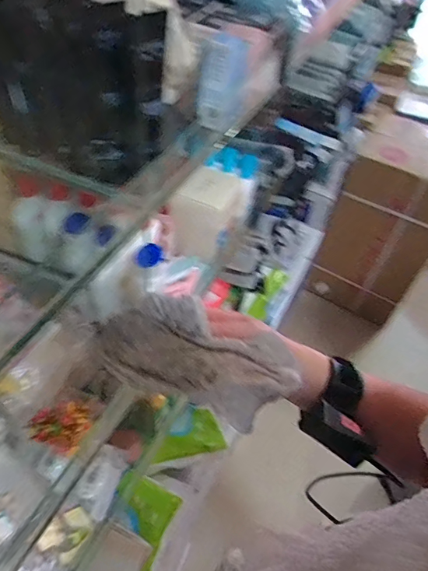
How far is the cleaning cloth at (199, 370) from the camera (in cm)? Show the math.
Opposite edges: (111, 317), (282, 397)
Physical size ≈ 15.6 cm
Size in the image = sqrt((282 - 111)^2 + (397 - 317)^2) = 189 px
Focal length ≈ 440 px
Depth = focal length * physical size / size in the image = 440 * 15.6 / 189 = 36.3 cm
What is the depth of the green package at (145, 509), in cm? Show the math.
Opposite edges: (117, 488), (170, 523)
Physical size ≈ 11.8 cm
Size in the image = sqrt((170 - 117)^2 + (523 - 488)^2) = 64 px
Depth = focal length * physical size / size in the image = 440 * 11.8 / 64 = 81.1 cm
